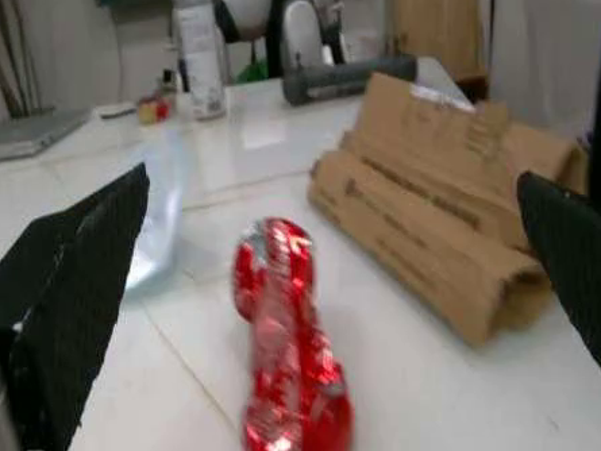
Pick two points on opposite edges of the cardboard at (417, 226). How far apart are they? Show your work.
Physical span ≈ 19.9 cm
Edge pixels: (333, 151), (525, 323)
Span in the image = √((525 − 333)² + (323 − 151)²) = 258 px
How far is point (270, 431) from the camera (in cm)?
19.1
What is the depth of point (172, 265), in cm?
37.1
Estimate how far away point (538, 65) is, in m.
1.62
